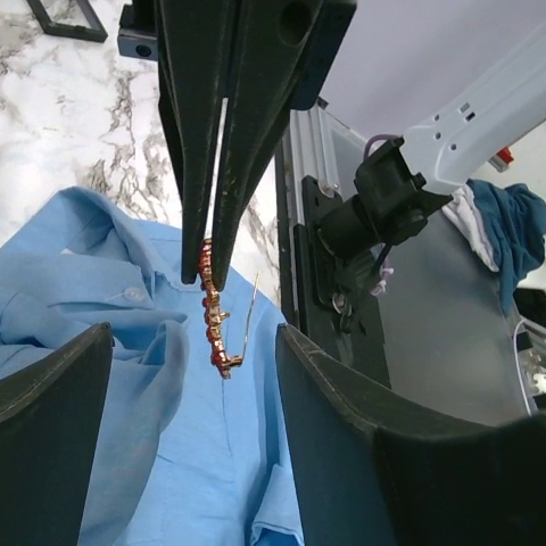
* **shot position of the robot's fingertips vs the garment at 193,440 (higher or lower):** higher
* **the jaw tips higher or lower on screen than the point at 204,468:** higher
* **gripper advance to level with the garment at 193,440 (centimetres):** 2.8
